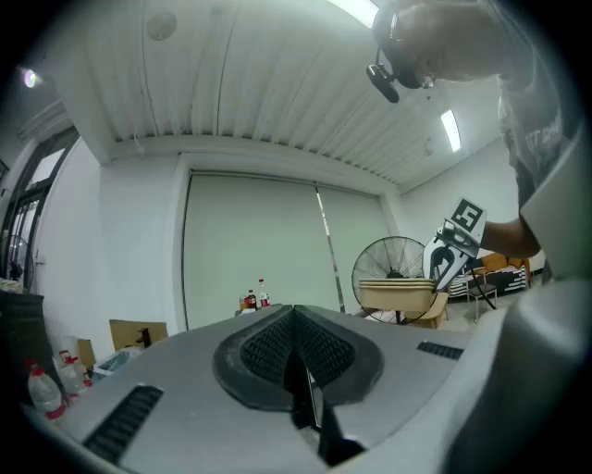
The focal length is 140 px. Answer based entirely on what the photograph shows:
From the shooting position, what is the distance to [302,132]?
1.591m

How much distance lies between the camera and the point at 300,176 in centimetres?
198.4

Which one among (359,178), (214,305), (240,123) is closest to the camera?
(214,305)

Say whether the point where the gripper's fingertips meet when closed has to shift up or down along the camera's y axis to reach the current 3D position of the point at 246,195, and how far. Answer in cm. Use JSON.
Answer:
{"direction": "up", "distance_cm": 55.1}

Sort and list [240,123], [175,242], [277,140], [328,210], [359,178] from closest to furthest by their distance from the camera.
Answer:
[175,242], [240,123], [277,140], [328,210], [359,178]

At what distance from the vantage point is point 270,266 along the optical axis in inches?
57.61

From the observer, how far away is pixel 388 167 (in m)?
2.403

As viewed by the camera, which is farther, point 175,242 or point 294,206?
point 294,206

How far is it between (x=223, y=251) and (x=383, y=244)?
4.943 ft

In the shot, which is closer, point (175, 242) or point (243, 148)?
point (175, 242)

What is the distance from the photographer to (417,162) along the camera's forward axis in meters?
2.235

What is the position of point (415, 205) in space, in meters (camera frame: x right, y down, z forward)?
(3.126, -0.806, 2.929)

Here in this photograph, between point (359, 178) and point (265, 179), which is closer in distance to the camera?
point (265, 179)

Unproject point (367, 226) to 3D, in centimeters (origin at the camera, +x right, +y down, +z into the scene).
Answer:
(132.5, -19.4, 239.4)

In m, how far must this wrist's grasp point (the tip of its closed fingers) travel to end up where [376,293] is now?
0.227

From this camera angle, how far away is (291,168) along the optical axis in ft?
5.967

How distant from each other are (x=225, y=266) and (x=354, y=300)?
5.628ft

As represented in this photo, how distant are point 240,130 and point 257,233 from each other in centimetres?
128.9

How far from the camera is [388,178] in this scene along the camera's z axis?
110.09 inches

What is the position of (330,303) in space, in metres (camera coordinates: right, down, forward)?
(0.436, 0.825, 1.610)

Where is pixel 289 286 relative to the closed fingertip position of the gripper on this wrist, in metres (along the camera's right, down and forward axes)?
(-0.079, 0.491, 1.365)

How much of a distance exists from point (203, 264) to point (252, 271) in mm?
484

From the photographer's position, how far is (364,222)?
7.819 feet

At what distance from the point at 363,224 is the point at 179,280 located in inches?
105.71

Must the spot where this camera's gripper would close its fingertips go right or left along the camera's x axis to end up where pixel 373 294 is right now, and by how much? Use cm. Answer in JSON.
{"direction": "right", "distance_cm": 15.6}

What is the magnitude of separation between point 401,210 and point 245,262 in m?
3.629

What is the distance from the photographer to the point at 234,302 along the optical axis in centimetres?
121.3
